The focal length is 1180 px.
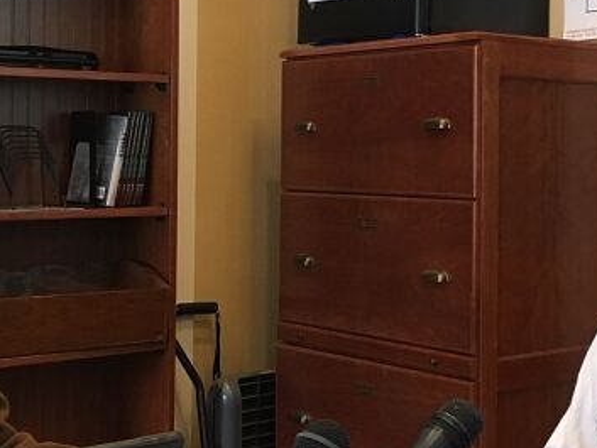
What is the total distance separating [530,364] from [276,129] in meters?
1.30

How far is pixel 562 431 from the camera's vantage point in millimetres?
1769

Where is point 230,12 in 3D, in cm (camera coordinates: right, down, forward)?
(-20, -64, 359)

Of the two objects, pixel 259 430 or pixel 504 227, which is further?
pixel 259 430

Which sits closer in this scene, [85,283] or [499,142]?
[499,142]

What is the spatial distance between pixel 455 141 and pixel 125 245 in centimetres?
108

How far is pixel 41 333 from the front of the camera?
3008mm

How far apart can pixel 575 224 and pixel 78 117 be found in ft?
4.43

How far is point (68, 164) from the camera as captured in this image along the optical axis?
328cm

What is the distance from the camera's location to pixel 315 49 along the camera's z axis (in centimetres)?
312

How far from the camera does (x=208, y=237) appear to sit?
3.58m

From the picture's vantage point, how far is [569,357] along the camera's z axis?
281 cm

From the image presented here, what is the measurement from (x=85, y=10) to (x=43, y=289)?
0.77 metres

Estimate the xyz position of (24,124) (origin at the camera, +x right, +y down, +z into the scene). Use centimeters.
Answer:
(-71, -27, 322)

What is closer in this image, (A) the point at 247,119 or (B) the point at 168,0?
(B) the point at 168,0

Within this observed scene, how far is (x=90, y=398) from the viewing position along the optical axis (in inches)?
133

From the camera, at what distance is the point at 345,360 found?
304cm

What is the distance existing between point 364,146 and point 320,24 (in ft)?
1.41

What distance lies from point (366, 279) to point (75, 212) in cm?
74

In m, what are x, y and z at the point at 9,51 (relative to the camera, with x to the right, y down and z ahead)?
(-0.69, -0.42, 2.96)

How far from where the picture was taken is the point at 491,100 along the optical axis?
2633 millimetres
